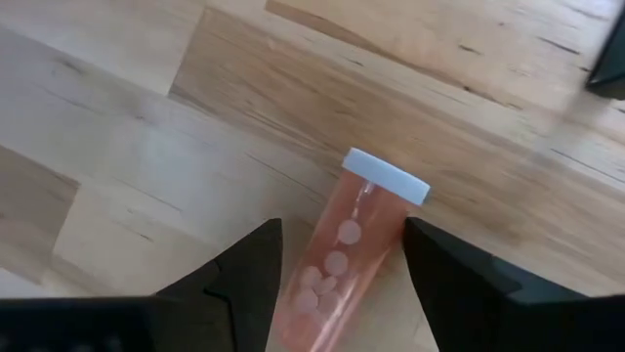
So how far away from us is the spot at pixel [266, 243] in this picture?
85 mm
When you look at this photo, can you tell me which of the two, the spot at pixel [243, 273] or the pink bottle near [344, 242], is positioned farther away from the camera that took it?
the pink bottle near [344, 242]
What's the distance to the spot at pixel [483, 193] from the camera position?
109 mm
